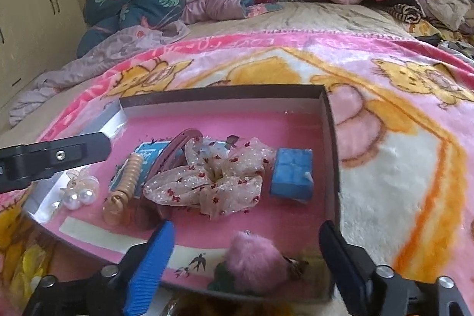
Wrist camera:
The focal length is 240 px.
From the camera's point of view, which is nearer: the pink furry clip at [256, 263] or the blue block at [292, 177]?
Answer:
the pink furry clip
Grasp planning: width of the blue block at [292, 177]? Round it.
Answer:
3 cm
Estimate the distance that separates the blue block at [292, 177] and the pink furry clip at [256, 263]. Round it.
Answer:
7 cm
